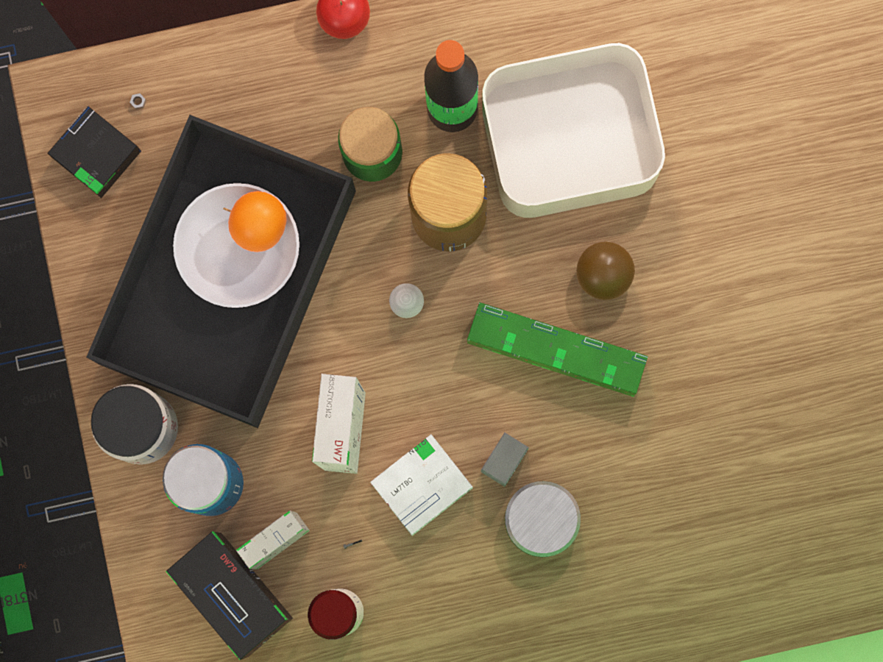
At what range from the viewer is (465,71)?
2.047 meters

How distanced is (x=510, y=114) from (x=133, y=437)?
57.8 centimetres

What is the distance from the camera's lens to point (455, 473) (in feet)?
7.019

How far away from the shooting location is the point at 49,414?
2948mm

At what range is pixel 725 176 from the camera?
7.236 ft

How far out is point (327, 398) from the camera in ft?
6.568

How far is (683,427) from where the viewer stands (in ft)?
7.115

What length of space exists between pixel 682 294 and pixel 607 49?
0.296 metres

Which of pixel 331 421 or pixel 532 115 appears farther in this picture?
pixel 532 115

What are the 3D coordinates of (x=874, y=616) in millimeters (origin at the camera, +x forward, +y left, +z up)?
(2138, -491, -324)

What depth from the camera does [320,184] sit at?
2209 millimetres

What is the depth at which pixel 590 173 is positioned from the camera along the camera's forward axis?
220.6cm

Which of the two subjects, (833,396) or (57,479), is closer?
(833,396)

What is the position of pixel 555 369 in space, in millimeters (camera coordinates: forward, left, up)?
(2158, -130, -44)

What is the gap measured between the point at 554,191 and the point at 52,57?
2.021 feet

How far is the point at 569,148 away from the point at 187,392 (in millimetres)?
528

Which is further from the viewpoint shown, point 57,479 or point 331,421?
point 57,479

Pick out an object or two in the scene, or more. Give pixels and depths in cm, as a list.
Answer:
- box (557, 349): 214.3 cm
- jar (202, 480): 203.5 cm
